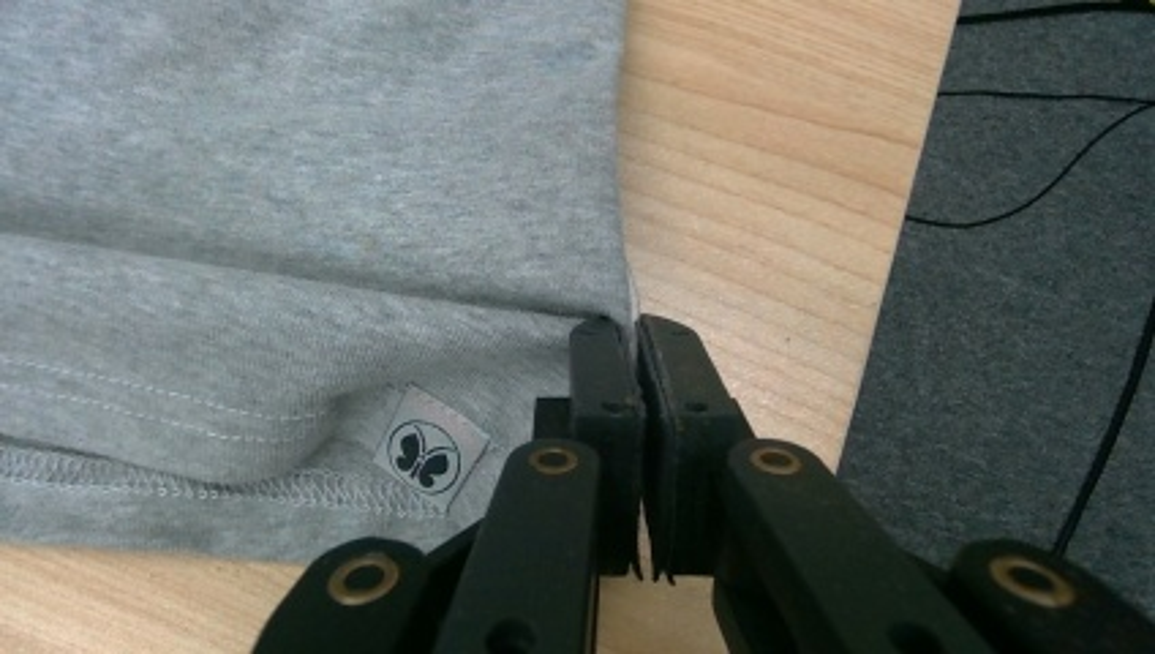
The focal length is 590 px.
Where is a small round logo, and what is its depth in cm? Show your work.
Location: (423, 448)
Edge pixels: (390, 456), (459, 456)
Apparent size = 459 - 390 = 69 px
Actual size ≈ 1.3 cm
Depth = focal length * actual size / apparent size = 590 * 1.3 / 69 = 11.1 cm
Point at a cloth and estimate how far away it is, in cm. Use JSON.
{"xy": [311, 224], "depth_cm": 12.7}
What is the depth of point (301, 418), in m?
0.108
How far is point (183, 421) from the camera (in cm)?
10.7
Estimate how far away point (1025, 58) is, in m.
1.031
